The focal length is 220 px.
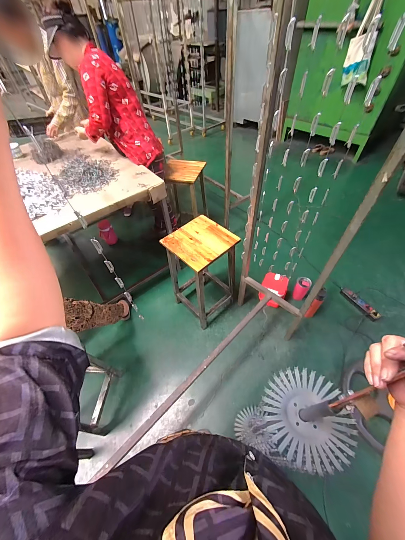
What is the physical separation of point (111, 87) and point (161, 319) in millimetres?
1390

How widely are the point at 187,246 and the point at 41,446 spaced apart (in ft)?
3.168

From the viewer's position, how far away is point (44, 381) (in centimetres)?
21.9

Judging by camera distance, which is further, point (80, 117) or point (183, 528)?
point (80, 117)

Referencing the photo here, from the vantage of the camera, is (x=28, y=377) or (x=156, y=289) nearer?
(x=28, y=377)

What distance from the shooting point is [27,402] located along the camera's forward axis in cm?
19.7

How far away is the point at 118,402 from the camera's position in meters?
1.255

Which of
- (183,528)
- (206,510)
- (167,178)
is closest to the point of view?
(183,528)

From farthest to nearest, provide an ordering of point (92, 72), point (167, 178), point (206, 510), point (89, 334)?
1. point (167, 178)
2. point (89, 334)
3. point (92, 72)
4. point (206, 510)

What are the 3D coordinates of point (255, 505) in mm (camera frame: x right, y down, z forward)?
(54, 241, 226)

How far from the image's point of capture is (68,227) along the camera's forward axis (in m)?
1.060

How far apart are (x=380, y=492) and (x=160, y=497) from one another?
280mm

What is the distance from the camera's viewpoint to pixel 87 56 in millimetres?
1091

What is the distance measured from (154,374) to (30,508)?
1.307 m

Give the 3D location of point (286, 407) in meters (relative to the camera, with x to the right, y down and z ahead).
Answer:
(0.207, 0.339, 0.544)

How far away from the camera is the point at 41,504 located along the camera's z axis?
0.156m

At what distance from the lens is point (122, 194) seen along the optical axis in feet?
3.807

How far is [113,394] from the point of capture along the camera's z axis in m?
1.274

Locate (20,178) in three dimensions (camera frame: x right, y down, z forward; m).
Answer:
(-1.010, -0.508, 1.223)

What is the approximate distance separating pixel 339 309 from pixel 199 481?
1.577 metres

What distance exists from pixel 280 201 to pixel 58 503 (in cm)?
231.0

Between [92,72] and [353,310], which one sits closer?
[92,72]

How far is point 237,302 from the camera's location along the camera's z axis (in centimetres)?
157.7
